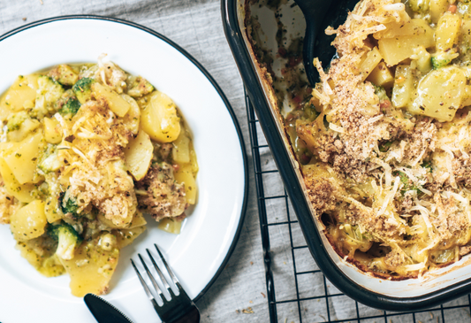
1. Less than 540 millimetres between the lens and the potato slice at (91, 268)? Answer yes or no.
yes
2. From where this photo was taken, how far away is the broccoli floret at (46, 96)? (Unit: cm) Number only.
35.1
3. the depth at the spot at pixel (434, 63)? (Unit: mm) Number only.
298
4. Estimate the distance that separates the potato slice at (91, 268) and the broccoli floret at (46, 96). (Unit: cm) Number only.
13.4
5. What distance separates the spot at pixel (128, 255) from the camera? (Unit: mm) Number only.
372
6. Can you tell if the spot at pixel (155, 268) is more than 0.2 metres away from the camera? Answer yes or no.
yes
